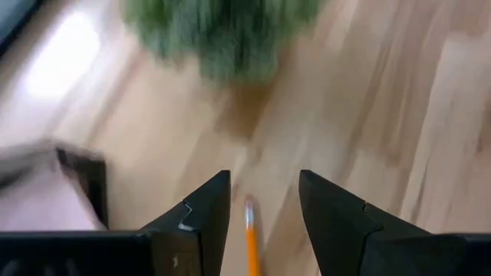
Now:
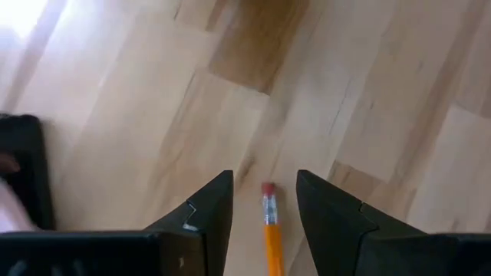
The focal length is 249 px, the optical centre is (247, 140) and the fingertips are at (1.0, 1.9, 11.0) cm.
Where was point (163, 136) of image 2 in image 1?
[181, 173]
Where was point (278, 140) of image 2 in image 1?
[254, 173]
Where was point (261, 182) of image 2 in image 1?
[245, 194]
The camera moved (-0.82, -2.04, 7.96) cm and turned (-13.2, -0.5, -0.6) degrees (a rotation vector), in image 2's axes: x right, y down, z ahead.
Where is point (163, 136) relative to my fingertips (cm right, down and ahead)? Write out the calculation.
In image 1: (181, 173)
Lens distortion: small
With the camera's turn undone = (181, 173) rotated by (13.2, 0.5, 0.6) degrees = (184, 115)
Disparity in x = 184 − 163 = 21 px
Pixels from centre = 184 − 247 = -63 px
Depth = (focal length × move right − pixels from centre × move ahead) ÷ disparity = (249 × (-0.82) − (-63) × 7.96) ÷ 21 = (-204.18 − (-501.48)) ÷ 21 = 297.3 ÷ 21 = 14.2 cm
Right of the camera = (x − centre x) × depth ÷ focal length = (163 − 247) × 14.2 ÷ 249 = -4.8 cm
Down from the camera = (y − centre y) × depth ÷ focal length = (136 − 140) × 14.2 ÷ 249 = -0.2 cm
Offset = (right, down, depth) − fingertips = (-4.8, -0.2, 14.2) − (1.0, 1.9, 11.0) = (-5.8, -2.1, 3.2) cm
Would the fingertips close on that exact spot? no
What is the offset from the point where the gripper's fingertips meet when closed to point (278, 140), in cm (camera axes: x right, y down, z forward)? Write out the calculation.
In image 1: (254, 173)
Lens distortion: small
With the camera's turn undone = (254, 173) rotated by (13.2, 0.5, 0.6) degrees = (256, 115)
Disparity in y = 115 − 140 = -25 px
Pixels from centre = 115 − 140 = -25 px
Depth = (focal length × move down − pixels from centre × move ahead) ÷ disparity = (249 × (-2.04) − (-25) × 7.96) ÷ (-25) = (-507.96 − (-199)) ÷ (-25) = -308.96 ÷ (-25) = 12.4 cm
Right of the camera = (x − centre x) × depth ÷ focal length = (278 − 247) × 12.4 ÷ 249 = 1.5 cm
Down from the camera = (y − centre y) × depth ÷ focal length = (140 − 140) × 12.4 ÷ 249 = 0.0 cm
Offset = (right, down, depth) − fingertips = (1.5, 0.0, 12.4) − (1.0, 1.9, 11.0) = (0.5, -1.9, 1.4) cm
Would the fingertips close on that exact spot? no
